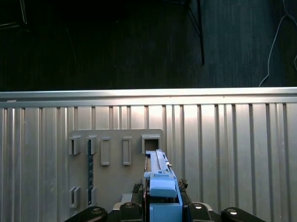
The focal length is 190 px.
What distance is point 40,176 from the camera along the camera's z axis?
41.2 cm

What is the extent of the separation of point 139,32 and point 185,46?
1.012 feet

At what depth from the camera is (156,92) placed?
1.391ft

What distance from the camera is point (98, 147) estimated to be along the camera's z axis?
0.407 m

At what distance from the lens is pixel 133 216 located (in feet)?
0.320

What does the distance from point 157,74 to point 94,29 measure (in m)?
0.511

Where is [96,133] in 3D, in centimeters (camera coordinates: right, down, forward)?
(-11.4, 4.9, 41.1)

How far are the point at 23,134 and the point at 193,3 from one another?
1256mm

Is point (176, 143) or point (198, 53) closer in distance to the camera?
point (176, 143)

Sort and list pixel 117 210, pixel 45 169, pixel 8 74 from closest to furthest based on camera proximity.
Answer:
1. pixel 117 210
2. pixel 45 169
3. pixel 8 74

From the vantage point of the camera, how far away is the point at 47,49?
1221mm

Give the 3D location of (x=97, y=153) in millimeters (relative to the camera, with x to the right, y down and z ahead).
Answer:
(-111, 91, 408)

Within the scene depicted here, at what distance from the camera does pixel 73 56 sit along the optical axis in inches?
47.92

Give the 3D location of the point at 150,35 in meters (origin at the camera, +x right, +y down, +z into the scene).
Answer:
(0.011, -0.484, 1.220)

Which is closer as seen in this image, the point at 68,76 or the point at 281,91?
the point at 281,91

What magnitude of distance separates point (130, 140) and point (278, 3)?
57.61 inches

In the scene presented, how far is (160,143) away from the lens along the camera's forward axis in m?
0.380

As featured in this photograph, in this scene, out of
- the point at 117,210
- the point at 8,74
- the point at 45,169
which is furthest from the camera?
the point at 8,74

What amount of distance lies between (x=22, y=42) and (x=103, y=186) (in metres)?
1.254

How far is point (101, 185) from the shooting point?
406mm

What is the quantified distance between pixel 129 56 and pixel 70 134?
897 millimetres

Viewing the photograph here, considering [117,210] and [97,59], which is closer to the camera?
[117,210]

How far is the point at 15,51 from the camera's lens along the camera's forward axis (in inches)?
48.00
